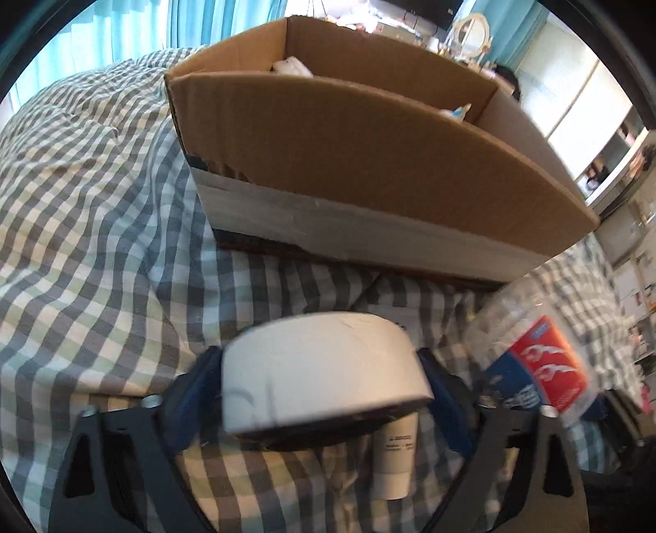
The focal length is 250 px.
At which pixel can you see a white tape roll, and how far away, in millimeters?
(324, 369), 63 millimeters

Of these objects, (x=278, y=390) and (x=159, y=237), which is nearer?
(x=278, y=390)

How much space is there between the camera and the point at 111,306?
0.306 ft

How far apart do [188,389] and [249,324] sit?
5.7 centimetres

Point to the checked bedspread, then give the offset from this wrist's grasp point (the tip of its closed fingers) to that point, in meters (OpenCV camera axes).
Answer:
[102,245], offset (-0.124, -0.055, -0.025)

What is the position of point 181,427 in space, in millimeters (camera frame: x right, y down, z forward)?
(-41, 44, 59)

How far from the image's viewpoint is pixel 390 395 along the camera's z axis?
6.2cm

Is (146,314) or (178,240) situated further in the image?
(178,240)

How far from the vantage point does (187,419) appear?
6.4 cm

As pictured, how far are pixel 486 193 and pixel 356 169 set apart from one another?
0.05m

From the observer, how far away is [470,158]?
0.07m

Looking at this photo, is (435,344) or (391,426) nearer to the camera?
(391,426)

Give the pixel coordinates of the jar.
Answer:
(533, 369)

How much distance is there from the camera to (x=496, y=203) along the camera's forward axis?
0.266ft

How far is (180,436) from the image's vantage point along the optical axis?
5.7cm

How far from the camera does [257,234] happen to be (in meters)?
0.12

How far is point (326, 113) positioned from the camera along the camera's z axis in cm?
6.2

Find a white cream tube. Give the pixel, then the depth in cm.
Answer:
[396,451], 10.4 cm

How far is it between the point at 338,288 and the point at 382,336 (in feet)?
0.25

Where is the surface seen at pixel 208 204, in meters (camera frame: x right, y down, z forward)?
(-0.052, -0.036, 0.107)

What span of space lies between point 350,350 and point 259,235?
8.1cm
